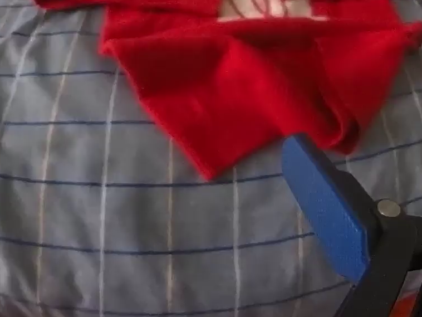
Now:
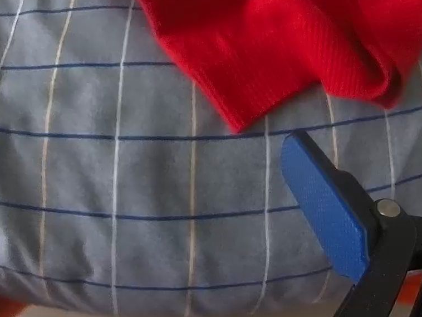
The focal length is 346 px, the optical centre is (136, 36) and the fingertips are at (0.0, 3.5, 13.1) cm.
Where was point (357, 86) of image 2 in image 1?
[317, 137]
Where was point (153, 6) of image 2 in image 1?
[135, 74]
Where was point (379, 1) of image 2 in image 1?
[343, 58]
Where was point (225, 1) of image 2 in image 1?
[197, 68]
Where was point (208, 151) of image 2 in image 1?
[183, 196]
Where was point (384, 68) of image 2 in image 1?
[342, 122]
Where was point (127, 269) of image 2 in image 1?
[113, 297]
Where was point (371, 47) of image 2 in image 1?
[331, 103]
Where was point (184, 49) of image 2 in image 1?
[162, 111]
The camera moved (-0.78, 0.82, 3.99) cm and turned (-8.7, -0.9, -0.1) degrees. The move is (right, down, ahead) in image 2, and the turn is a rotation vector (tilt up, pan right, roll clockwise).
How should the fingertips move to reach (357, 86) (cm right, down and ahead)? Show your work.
Match in image 1: (317, 137)
Lens distortion: too large to triangulate
Depth ≈ 18.9 cm
Right of the camera ≈ 14.3 cm
Down from the camera ≈ 3.2 cm
From the fingertips = (right, down, depth) − fingertips = (14.3, 3.2, 18.9) − (0.0, 3.5, 13.1) = (14.3, -0.3, 5.8) cm
Would closing now pinch that exact spot? no
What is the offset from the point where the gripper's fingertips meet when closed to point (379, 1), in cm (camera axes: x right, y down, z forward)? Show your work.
Match in image 1: (343, 58)
Lens distortion: too large to triangulate
Depth ≈ 23.1 cm
Right of the camera ≈ 20.0 cm
Down from the camera ≈ -2.9 cm
From the fingertips = (right, down, depth) − fingertips = (20.0, -2.9, 23.1) − (0.0, 3.5, 13.1) = (20.0, -6.4, 10.0) cm
Would closing now pinch that exact spot? no
